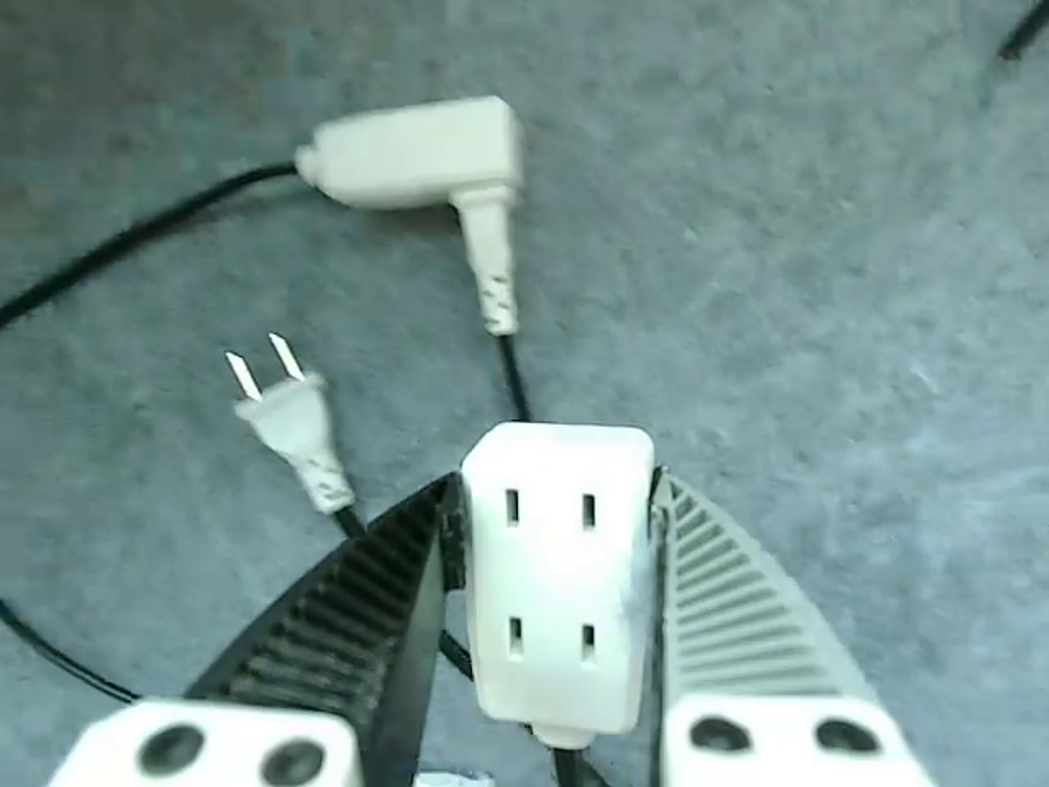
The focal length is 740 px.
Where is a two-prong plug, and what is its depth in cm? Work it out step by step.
Location: (286, 413)
Edge pixels: (268, 446), (323, 399)
Size in pixels = √((323 - 268)² + (446 - 399)²) = 72 px
Physical size ≈ 2.0 cm
Distance from the camera = focal length × physical size / size in pixels = 740 × 2.0 / 72 = 20.6 cm
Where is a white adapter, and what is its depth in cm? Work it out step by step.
Location: (559, 553)
Edge pixels: (558, 425), (558, 746)
Size in pixels = 746 - 425 = 321 px
Physical size ≈ 6.0 cm
Distance from the camera = focal length × physical size / size in pixels = 740 × 6.0 / 321 = 13.8 cm
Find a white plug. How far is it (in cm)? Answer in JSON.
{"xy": [449, 151], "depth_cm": 18.3}
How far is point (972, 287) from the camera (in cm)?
19.5
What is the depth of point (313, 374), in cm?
21.6
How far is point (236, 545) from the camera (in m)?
0.222
